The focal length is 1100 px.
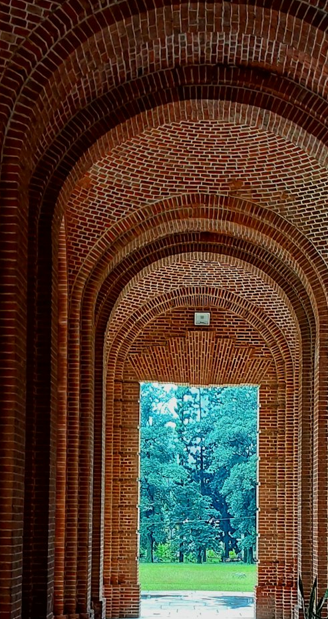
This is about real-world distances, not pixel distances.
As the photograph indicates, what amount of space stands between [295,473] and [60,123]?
33.7 feet

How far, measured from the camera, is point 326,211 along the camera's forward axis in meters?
14.3

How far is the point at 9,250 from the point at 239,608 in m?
15.4

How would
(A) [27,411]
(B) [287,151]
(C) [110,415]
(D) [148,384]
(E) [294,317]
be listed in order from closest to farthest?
(A) [27,411], (B) [287,151], (E) [294,317], (C) [110,415], (D) [148,384]

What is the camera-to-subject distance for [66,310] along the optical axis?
14.6 m

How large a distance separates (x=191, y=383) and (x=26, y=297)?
13032mm

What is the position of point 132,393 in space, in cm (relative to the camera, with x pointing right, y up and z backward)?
(-62, -165, -2156)

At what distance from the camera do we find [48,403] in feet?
34.0

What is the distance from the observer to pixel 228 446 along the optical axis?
4302 centimetres

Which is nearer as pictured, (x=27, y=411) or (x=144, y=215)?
(x=27, y=411)

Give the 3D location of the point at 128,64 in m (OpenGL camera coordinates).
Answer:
(-0.32, 2.23, -10.24)

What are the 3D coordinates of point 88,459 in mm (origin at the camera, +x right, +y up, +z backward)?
(-1043, -2067, -15120)

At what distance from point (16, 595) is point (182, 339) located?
539 inches

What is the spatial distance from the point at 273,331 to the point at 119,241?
20.6 feet

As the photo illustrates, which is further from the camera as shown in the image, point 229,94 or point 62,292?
point 62,292

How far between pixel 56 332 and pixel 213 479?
1271 inches

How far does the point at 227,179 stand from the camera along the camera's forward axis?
14816mm

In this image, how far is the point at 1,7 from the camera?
8.27 metres

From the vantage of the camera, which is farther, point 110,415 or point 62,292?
point 110,415

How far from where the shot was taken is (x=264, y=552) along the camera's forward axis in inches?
798

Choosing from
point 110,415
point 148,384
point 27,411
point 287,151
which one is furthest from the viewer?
point 148,384

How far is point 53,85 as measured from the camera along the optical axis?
9073 mm

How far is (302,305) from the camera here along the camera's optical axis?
17065 mm
